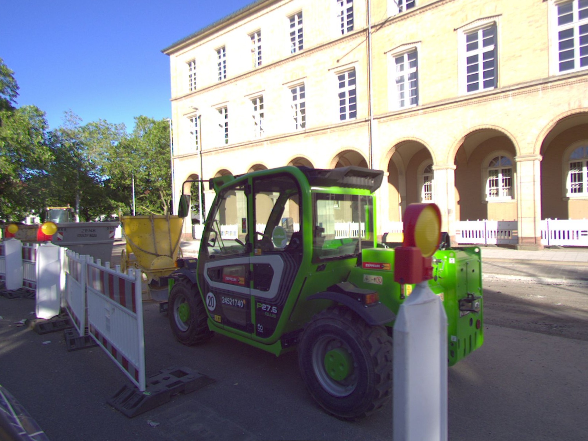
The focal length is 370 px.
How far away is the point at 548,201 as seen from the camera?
50.8 ft

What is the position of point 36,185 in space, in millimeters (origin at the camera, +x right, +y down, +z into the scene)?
(-24618, -3247, 35289)

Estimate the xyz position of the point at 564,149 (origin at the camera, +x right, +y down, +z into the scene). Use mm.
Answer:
(11200, -2852, 15075)

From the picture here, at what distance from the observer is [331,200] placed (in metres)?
3.07

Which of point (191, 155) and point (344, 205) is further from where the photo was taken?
point (191, 155)

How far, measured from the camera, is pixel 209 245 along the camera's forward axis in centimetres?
406

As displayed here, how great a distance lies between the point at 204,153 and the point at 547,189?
19447 millimetres

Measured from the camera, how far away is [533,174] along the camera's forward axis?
13.2 meters

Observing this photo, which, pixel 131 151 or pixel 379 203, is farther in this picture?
pixel 131 151

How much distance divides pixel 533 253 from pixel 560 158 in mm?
5509

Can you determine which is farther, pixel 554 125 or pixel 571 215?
pixel 571 215

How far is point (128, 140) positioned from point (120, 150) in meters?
4.89

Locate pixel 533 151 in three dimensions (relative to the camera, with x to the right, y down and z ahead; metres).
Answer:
(8.65, -2.43, 13.16)

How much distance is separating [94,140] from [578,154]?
44.6m

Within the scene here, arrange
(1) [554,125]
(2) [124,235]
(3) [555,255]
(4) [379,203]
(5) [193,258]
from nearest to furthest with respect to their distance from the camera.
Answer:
(4) [379,203]
(5) [193,258]
(2) [124,235]
(3) [555,255]
(1) [554,125]

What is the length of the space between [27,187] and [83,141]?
812 centimetres

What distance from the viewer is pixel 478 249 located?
3.18m

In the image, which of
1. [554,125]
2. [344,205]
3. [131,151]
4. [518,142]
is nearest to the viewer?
[344,205]

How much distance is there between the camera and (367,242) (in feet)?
11.1

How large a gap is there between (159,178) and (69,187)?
9.49m

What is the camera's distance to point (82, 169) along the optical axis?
37.3m

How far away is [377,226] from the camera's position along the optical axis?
3510 millimetres

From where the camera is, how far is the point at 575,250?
1258 cm
